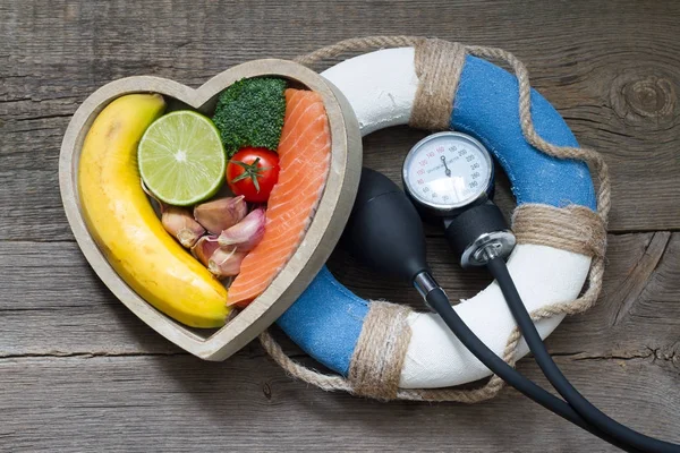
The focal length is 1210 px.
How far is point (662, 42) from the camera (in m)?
0.769
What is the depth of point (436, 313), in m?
0.698
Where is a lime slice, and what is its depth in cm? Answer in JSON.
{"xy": [181, 157], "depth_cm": 69.7}
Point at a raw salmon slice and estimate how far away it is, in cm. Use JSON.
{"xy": [288, 194], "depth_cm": 68.5}
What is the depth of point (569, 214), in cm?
69.8
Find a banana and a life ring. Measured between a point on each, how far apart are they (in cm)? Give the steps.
Banana: pixel (139, 221), depth ≈ 69.7 cm
Life ring: pixel (526, 262), depth ≈ 69.7 cm
Offset across the image ≈ 22.4 cm
Depth offset = 69.7 − 69.7 = 0.0 cm
Total distance = √(offset across the image² + depth offset²) = √(22.4² + 0.0²) = 22.4 cm
